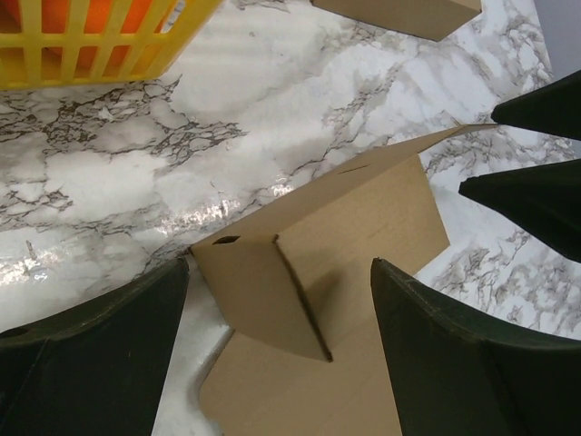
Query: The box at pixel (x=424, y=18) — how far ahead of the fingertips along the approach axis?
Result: About 0.301 m
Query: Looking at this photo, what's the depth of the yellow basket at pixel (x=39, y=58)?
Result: About 0.156 m
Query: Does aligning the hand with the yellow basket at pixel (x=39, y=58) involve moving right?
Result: No
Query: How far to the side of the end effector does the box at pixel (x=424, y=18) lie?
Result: 0.138 m right
